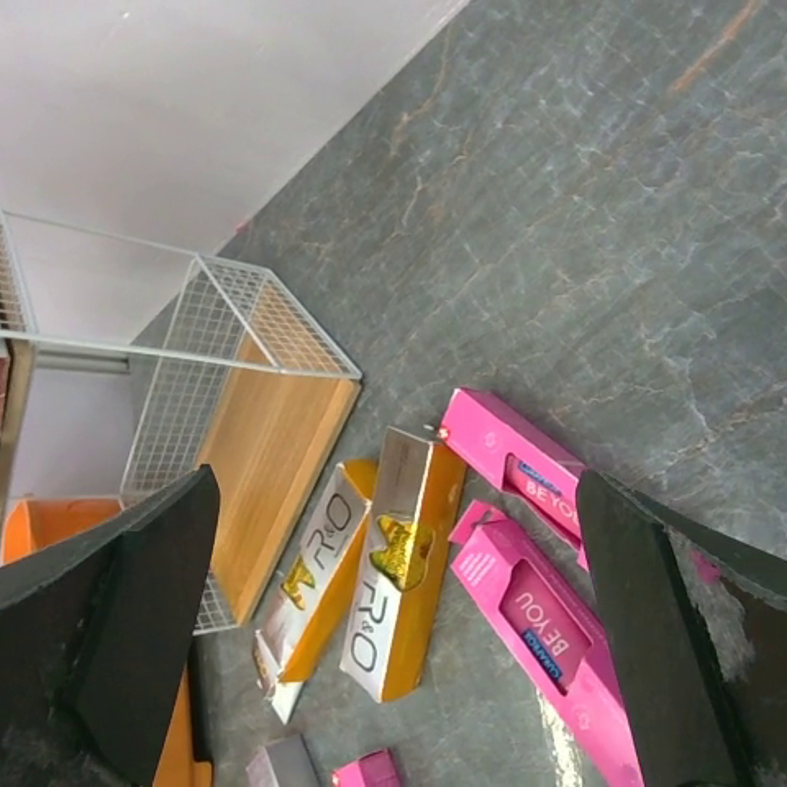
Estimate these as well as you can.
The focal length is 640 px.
distance from fingertips to the hot pink box at (556, 638) ... 25.1 centimeters
TCP lateral offset to the toothpaste box at (307, 605) ... left by 7.4 centimeters
